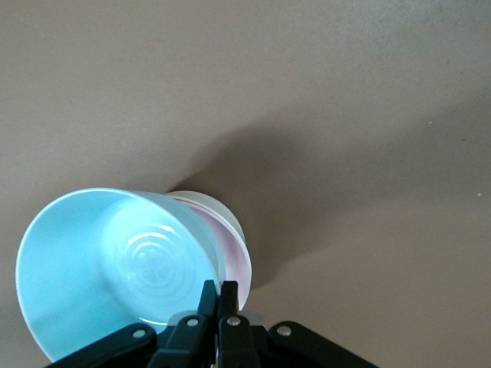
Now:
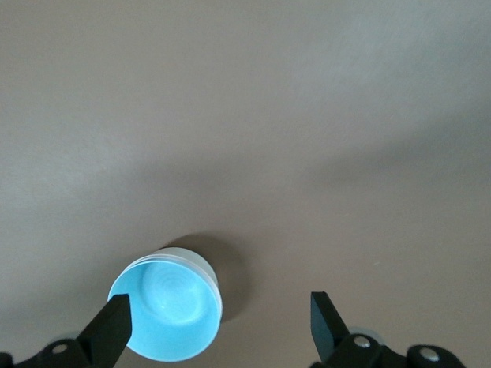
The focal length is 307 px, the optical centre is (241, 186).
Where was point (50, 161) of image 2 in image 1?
[10, 91]
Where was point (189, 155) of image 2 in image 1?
[188, 60]
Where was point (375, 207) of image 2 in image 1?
[473, 110]
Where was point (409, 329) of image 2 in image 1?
out of view
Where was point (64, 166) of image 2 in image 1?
[28, 96]
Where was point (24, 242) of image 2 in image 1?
[0, 202]
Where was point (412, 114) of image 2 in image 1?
out of view
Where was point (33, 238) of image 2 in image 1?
[9, 196]
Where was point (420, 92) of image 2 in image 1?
out of view
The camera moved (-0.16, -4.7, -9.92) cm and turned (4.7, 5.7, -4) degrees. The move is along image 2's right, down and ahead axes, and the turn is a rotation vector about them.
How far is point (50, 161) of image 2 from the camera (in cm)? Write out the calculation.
Same point in image 1: (10, 91)
Lens distortion: small
Without the rotation = (10, 91) rotated by (-4.7, -5.7, 4) degrees = (-28, 94)
Parallax in x = -28 − 50 = -78 px
Pixels from centre = -28 − 241 = -269 px
Depth = (focal length × move right − pixels from centre × move ahead) ÷ parallax = (307 × (-0.16) − (-269) × (-9.92)) ÷ (-78) = (-49.12 − 2668.48) ÷ (-78) = -2717.6 ÷ (-78) = 34.8 cm
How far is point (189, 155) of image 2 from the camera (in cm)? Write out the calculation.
Same point in image 1: (188, 60)
Lens distortion: small
Without the rotation = (188, 60) rotated by (-4.7, -5.7, 4) degrees = (166, 82)
Parallax in y = 82 − 155 = -73 px
Pixels from centre = 82 − 186 = -104 px
Depth = (focal length × move down − pixels from centre × move ahead) ÷ parallax = (307 × (-4.7) − (-104) × (-9.92)) ÷ (-73) = (-1442.9 − 1031.68) ÷ (-73) = -2474.58 ÷ (-73) = 33.9 cm
